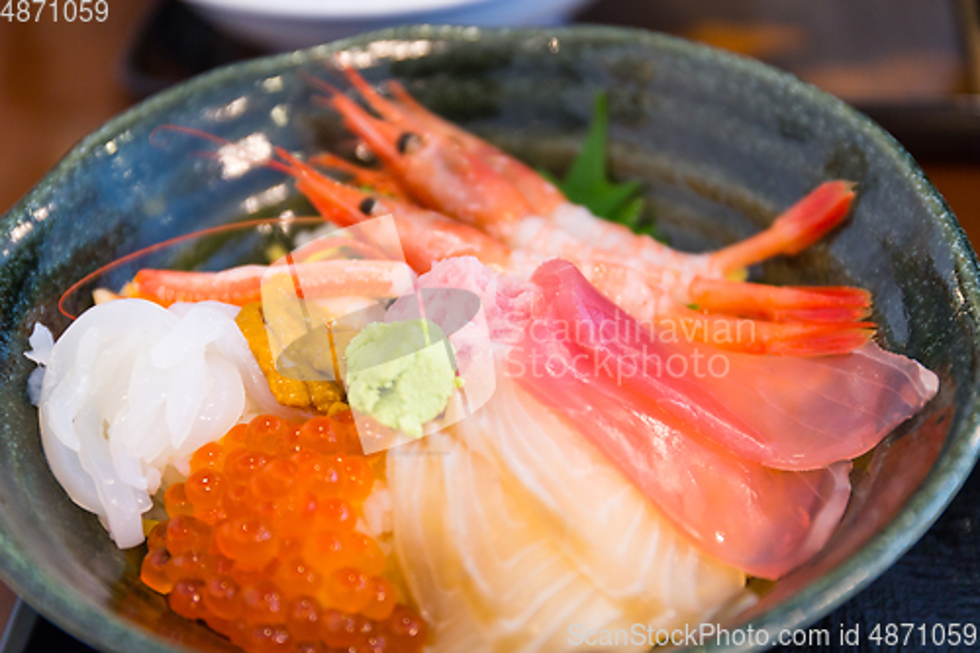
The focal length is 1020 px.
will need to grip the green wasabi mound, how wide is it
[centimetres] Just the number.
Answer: 1.8
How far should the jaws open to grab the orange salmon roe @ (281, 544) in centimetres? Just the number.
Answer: 4.4
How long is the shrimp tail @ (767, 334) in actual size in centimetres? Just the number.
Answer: 3.8
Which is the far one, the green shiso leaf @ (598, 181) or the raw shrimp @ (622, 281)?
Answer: green shiso leaf
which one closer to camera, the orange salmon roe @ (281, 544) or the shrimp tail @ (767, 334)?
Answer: orange salmon roe
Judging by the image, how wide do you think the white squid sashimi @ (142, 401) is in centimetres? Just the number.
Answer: 4.0
